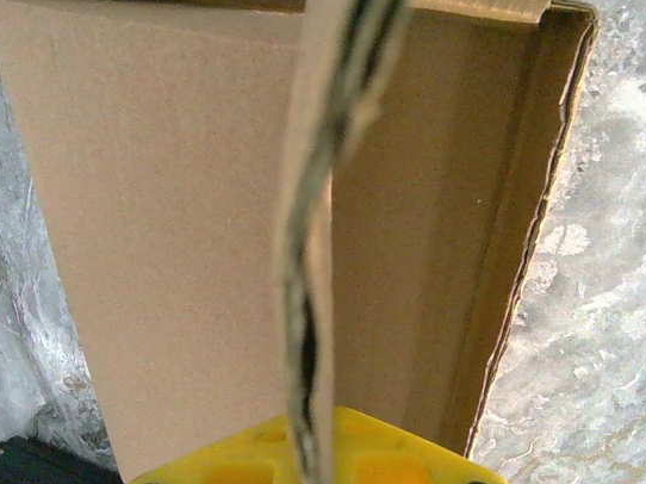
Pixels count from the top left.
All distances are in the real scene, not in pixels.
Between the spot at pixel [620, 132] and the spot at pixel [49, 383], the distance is 424 millimetres.
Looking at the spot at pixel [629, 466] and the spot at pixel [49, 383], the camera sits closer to the spot at pixel [629, 466].
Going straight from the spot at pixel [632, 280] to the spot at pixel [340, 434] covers 127 millimetres.
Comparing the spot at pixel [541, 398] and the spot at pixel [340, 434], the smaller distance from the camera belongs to the spot at pixel [340, 434].
